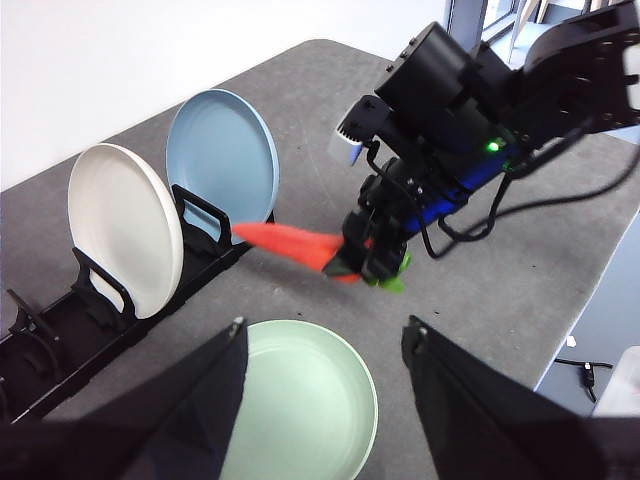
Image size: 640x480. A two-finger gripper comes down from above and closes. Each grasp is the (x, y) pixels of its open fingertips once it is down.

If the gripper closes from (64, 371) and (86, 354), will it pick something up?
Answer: No

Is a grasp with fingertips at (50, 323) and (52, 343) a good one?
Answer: No

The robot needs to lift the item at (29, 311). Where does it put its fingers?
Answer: [[39, 342], [62, 324]]

